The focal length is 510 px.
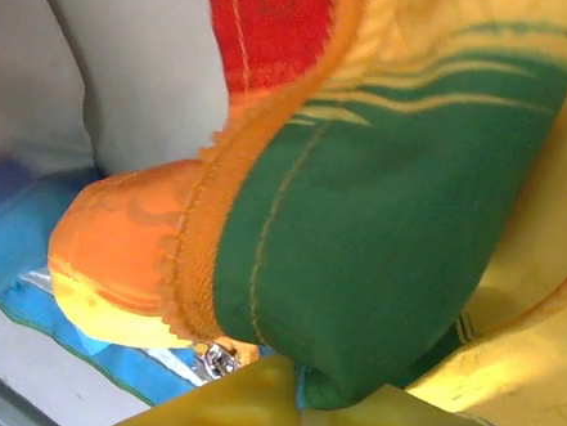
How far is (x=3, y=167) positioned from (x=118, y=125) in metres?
0.032

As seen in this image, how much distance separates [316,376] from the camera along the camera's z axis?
0.078 meters

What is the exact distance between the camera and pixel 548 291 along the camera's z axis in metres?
0.097

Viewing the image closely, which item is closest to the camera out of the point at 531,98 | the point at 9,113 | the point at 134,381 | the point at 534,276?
the point at 531,98

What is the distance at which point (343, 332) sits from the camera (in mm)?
73

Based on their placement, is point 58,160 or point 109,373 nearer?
point 58,160

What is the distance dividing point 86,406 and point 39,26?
15.3 centimetres

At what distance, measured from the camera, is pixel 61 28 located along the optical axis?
0.464 feet

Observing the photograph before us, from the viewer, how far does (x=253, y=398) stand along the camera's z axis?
2.94 inches

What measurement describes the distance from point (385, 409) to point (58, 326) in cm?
16.4

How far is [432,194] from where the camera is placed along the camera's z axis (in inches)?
2.87

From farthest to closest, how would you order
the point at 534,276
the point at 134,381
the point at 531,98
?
the point at 134,381
the point at 534,276
the point at 531,98

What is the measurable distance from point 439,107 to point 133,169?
99mm

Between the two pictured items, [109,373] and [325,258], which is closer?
[325,258]

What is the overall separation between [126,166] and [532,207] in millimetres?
109

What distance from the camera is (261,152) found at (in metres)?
0.080

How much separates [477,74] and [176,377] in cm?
14.0

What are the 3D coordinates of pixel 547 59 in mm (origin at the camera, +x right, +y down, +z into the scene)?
(37, -22, 69)

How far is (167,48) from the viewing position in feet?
0.409

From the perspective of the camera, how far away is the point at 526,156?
0.076m

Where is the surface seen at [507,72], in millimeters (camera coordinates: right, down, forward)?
(32, -20, 70)

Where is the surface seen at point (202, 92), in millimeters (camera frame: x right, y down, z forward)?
(-20, -30, 124)

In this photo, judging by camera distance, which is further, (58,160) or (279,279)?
(58,160)
